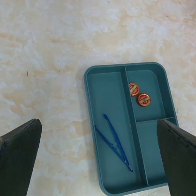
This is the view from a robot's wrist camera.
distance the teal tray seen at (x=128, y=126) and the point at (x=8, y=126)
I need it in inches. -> 8.0 in
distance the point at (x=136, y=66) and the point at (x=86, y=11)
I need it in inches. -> 6.0 in
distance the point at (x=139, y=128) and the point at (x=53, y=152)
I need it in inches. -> 6.2 in
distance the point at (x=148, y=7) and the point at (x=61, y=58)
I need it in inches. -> 9.1 in
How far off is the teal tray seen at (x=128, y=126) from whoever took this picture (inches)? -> 14.4 in
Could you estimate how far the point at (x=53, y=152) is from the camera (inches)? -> 13.0 in
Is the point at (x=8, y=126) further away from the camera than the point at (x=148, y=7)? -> no
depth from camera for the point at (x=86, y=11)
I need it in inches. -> 16.1 in
